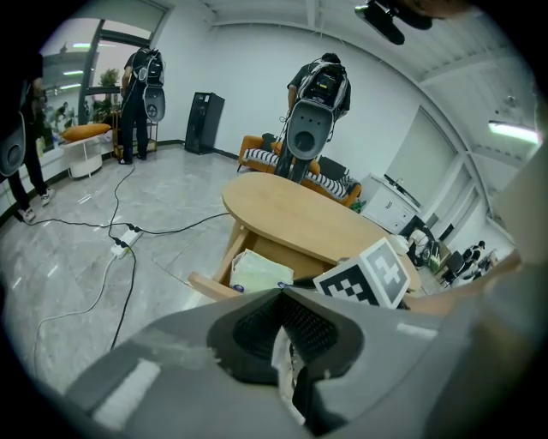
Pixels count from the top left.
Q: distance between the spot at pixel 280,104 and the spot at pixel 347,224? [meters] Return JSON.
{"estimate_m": 2.18}
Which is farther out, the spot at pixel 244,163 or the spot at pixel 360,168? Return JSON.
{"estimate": "spot at pixel 360,168"}
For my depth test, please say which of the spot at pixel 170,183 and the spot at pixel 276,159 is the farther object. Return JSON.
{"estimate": "spot at pixel 276,159"}
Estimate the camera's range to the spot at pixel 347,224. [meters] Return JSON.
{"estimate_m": 0.52}
